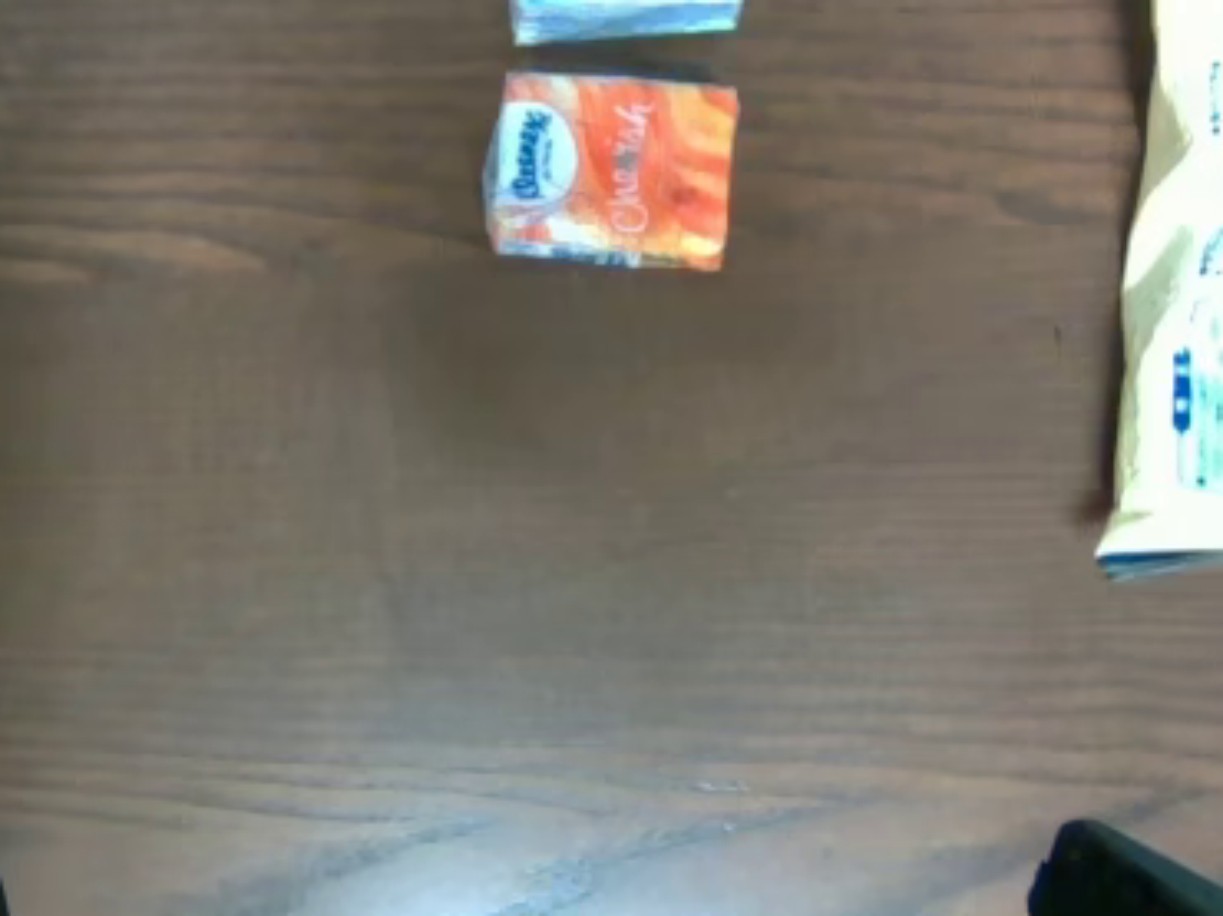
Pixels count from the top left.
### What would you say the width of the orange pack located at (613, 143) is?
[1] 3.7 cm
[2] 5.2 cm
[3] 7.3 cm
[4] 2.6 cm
3

